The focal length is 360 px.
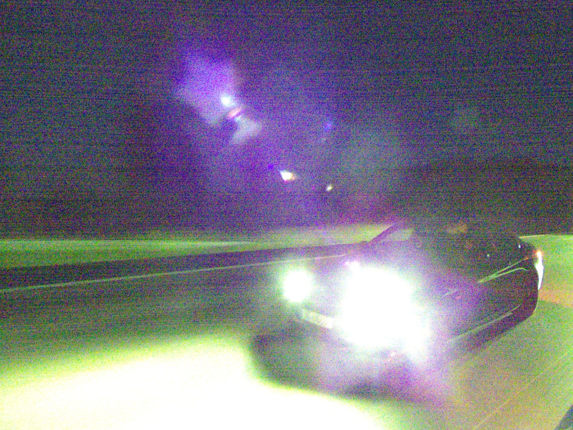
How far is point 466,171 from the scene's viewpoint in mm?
77738

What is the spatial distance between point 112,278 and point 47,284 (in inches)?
45.8

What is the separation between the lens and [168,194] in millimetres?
26160

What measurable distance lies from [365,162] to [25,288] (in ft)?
135

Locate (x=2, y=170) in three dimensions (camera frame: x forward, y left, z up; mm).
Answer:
(21383, 16059, 2429)

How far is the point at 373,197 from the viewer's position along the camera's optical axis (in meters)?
44.8

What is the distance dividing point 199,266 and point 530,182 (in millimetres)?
72273

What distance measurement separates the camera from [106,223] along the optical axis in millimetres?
22930

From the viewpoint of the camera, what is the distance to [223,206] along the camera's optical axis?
33.2 m

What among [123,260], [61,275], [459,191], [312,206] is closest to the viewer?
[61,275]

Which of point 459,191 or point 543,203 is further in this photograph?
point 459,191

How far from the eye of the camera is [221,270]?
9366 millimetres

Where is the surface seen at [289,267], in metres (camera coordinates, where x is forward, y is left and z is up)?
(9.68, -0.10, -1.35)

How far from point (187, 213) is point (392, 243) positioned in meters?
25.7

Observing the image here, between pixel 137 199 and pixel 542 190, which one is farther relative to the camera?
pixel 542 190

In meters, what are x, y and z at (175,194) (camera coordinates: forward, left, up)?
(26.72, 8.02, 1.43)

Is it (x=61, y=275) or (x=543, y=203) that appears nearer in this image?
(x=61, y=275)

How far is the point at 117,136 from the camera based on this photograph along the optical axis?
27.1 metres

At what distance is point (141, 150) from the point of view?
1091 inches

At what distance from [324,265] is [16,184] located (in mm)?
20611

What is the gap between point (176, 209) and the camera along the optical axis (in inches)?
1096

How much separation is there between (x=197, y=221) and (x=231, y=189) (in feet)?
33.3

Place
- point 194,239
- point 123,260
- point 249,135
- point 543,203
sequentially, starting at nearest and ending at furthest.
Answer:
point 123,260
point 194,239
point 249,135
point 543,203
